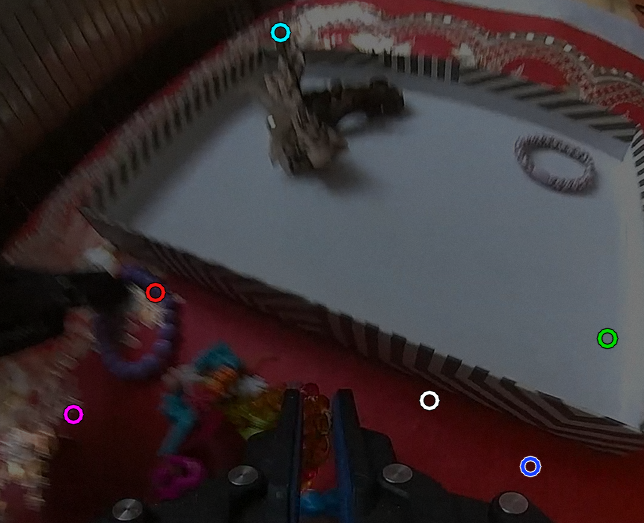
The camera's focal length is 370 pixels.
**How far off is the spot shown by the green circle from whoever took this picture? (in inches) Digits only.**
5.6

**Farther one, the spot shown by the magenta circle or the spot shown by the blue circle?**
spot shown by the magenta circle

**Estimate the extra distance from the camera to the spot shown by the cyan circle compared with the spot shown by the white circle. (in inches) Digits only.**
9.9

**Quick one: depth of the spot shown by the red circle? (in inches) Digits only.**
7.7

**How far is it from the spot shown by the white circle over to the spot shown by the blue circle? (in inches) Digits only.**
2.1

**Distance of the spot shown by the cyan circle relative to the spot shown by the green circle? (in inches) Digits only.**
17.5

